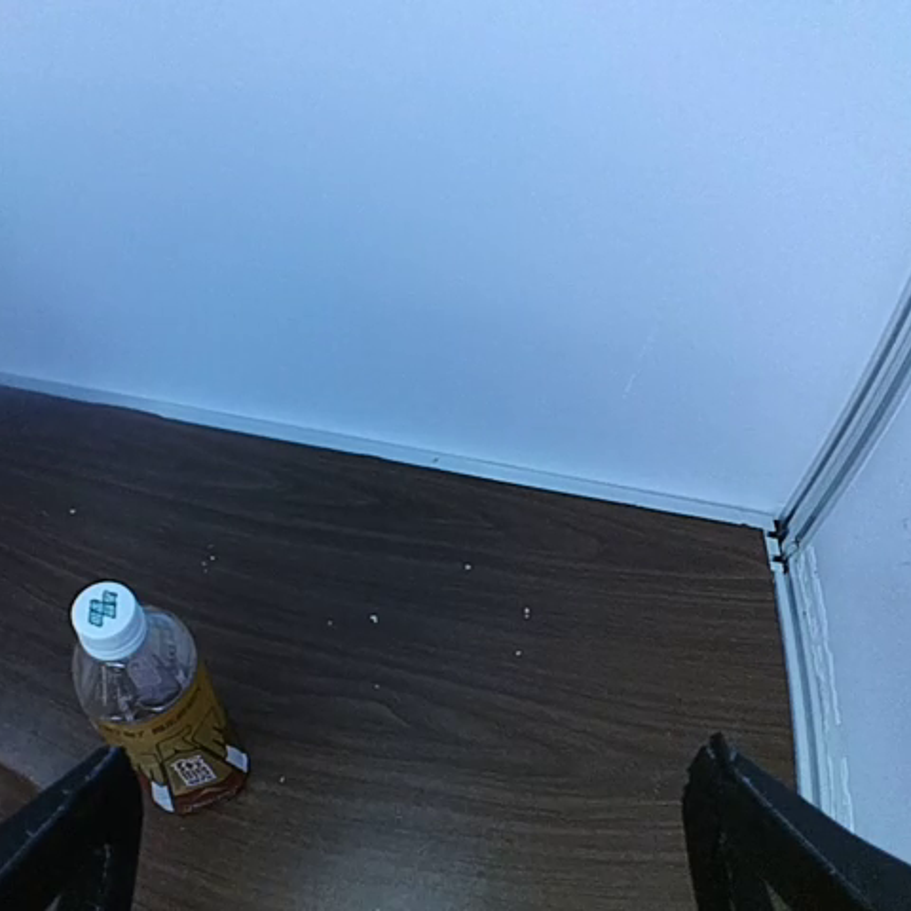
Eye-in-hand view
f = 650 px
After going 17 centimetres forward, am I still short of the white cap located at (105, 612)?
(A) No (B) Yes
(A)
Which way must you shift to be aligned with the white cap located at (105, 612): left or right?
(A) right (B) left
(B)
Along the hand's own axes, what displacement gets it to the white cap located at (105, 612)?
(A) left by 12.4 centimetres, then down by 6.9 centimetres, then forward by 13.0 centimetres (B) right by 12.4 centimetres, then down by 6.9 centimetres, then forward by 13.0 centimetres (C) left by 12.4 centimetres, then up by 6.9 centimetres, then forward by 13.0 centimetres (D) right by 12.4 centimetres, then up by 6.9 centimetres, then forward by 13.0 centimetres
(A)
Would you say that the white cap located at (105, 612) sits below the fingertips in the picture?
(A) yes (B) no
(B)
